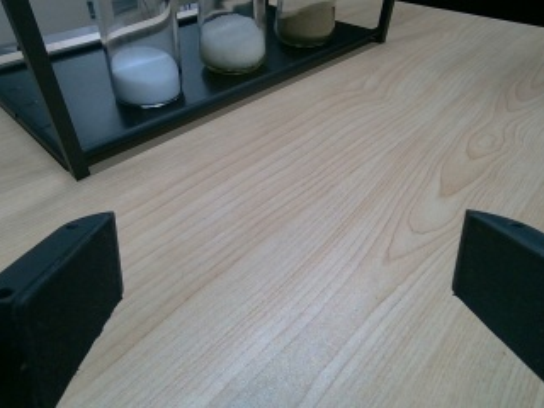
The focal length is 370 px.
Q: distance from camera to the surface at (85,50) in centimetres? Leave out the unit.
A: 38.8
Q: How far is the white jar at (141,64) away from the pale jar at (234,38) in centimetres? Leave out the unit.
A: 9.7
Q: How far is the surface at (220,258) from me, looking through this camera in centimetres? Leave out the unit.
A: 18.8
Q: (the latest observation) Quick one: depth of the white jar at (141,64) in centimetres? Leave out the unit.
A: 26.4
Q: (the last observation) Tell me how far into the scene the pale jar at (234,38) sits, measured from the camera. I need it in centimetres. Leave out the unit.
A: 32.5
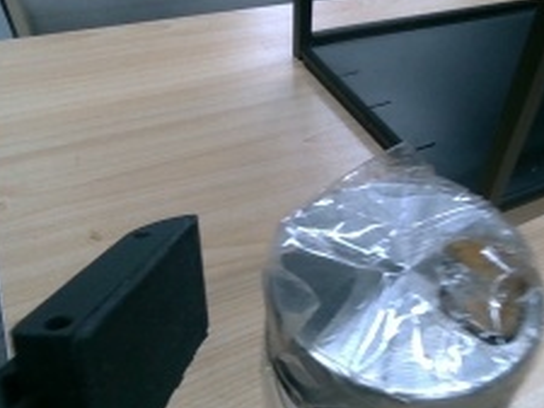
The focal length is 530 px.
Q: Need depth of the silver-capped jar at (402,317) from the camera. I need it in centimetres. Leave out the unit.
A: 8.9
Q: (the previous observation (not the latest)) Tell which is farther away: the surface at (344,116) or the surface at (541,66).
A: surface at (541,66)
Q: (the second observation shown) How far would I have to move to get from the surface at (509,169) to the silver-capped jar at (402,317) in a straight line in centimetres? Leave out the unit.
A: 14.3
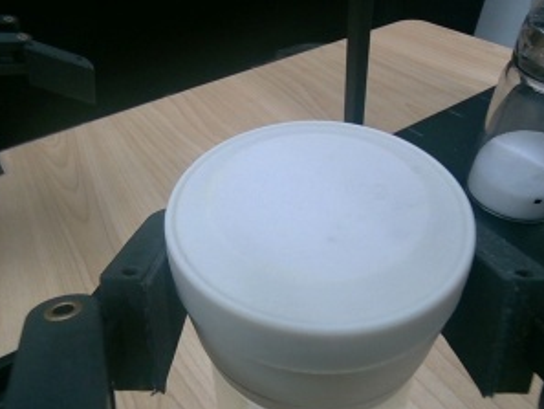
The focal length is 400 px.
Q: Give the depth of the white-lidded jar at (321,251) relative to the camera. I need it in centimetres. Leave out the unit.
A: 7.0
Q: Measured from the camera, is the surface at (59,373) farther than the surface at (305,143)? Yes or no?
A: No
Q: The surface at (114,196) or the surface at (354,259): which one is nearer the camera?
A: surface at (354,259)
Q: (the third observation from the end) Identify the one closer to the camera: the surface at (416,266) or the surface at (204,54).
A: surface at (416,266)
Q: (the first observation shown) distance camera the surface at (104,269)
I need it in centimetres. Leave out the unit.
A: 8.7
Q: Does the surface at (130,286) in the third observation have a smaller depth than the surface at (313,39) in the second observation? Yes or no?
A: Yes
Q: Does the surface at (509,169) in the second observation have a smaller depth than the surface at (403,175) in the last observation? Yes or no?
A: No
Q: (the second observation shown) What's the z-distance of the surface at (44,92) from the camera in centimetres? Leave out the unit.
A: 35.0
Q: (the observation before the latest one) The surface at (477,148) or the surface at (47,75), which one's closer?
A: surface at (477,148)
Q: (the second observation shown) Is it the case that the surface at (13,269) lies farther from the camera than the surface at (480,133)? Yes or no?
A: No
